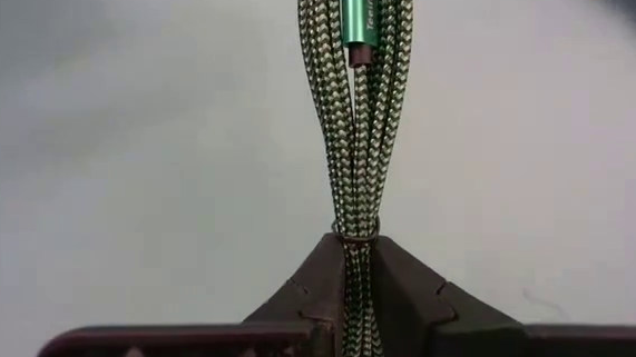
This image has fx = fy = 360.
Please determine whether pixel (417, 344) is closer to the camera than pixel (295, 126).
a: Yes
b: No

a: Yes

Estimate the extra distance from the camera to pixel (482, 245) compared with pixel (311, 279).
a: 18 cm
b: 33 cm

a: 18 cm

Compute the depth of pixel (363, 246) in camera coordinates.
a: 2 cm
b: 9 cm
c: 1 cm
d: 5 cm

b: 9 cm

